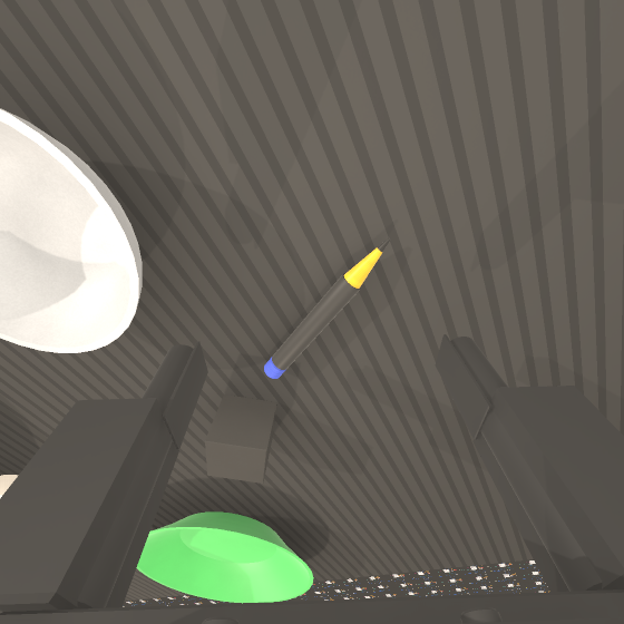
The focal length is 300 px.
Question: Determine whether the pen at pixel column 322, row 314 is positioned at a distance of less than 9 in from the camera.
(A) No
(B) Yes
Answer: B

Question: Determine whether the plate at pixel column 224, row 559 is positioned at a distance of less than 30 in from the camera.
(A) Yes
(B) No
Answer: A

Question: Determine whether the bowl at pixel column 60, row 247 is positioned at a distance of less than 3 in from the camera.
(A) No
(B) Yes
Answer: A

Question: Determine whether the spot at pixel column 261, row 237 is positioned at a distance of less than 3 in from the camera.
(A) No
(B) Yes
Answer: A

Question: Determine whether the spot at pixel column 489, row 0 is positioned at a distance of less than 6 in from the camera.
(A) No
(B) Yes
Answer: B

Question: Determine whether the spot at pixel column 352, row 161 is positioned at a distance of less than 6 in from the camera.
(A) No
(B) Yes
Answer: B

